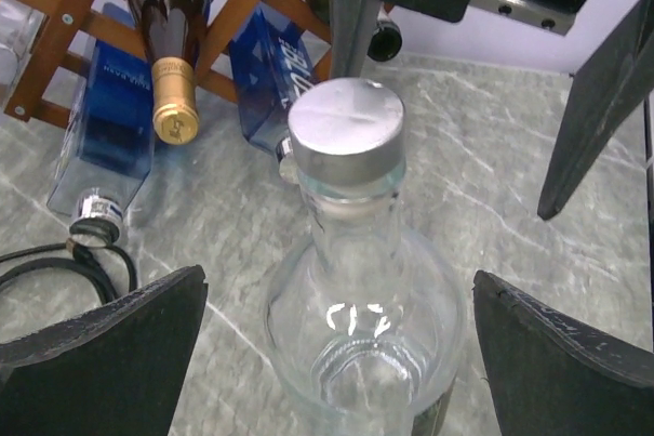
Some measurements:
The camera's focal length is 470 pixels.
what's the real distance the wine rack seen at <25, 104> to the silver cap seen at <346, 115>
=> 0.420 m
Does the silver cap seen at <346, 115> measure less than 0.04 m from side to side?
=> Yes
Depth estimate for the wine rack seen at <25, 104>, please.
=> 0.416 m
